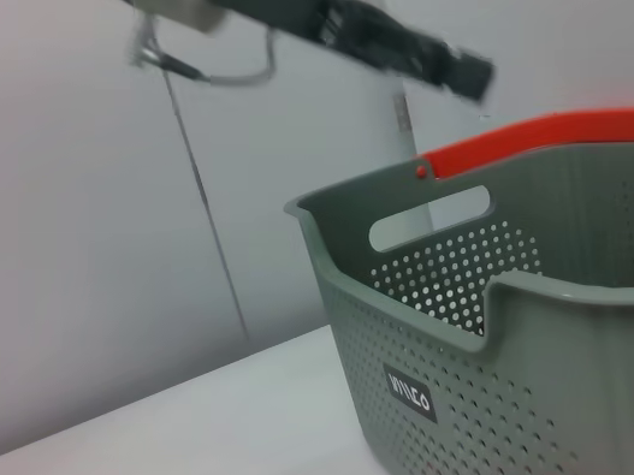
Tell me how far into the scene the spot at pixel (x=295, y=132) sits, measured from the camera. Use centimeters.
80.3 cm

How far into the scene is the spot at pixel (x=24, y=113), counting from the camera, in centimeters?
71.4 cm

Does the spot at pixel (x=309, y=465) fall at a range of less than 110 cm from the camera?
Yes

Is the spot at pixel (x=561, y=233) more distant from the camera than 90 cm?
No

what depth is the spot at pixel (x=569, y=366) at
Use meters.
0.250 m

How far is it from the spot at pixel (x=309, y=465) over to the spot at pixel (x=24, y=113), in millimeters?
434 mm

